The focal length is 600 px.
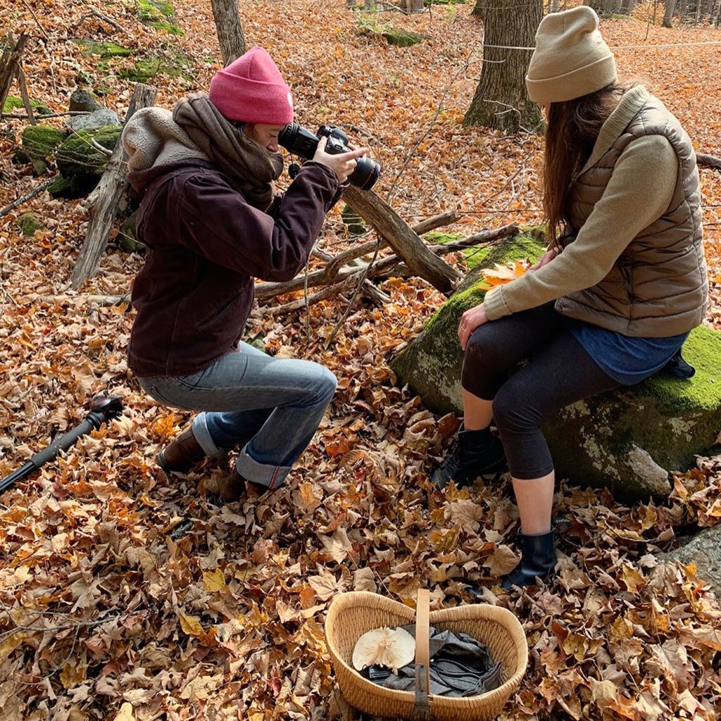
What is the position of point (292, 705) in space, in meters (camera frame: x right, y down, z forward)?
(-0.27, 1.37, 2.38)

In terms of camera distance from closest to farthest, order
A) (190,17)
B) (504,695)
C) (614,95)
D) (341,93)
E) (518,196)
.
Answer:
(504,695), (614,95), (518,196), (341,93), (190,17)

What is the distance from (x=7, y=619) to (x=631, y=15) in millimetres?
32145

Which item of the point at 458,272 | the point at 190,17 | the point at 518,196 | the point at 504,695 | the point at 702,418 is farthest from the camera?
the point at 190,17

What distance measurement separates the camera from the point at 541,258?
305 cm

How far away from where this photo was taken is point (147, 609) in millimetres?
2816

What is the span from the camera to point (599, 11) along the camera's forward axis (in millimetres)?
22359

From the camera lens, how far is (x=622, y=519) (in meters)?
2.84

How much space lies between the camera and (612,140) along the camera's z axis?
2316mm

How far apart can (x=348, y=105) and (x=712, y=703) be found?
10394mm

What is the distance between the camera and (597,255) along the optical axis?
2.38m

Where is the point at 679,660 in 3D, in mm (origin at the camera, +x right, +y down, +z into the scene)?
(1208, 1136, 2270)

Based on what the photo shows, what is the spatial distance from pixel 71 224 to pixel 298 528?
503 centimetres

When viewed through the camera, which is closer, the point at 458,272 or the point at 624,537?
the point at 624,537

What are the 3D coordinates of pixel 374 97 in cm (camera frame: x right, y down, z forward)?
(27, -488, 1114)

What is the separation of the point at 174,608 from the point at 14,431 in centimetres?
198

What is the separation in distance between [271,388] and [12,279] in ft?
13.3

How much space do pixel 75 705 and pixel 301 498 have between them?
1340 mm

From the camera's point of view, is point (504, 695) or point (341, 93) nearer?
point (504, 695)

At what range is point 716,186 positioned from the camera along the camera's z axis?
7086 mm

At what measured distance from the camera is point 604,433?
2.94 m

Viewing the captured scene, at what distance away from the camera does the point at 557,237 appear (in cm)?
302

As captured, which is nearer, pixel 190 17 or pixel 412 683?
pixel 412 683
